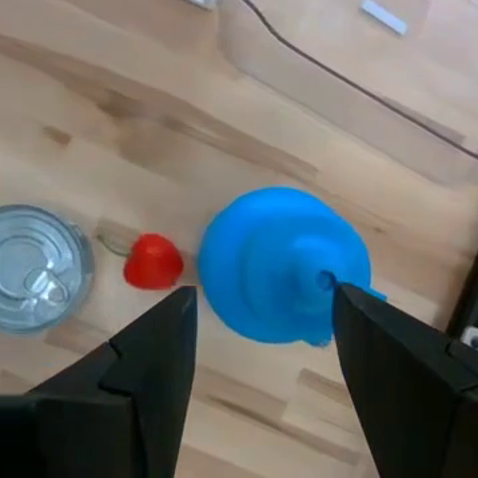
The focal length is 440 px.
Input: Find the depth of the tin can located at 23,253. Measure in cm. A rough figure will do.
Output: 28 centimetres.
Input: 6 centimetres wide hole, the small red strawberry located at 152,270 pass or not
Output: Yes.
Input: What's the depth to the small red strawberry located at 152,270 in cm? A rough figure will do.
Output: 29 centimetres.
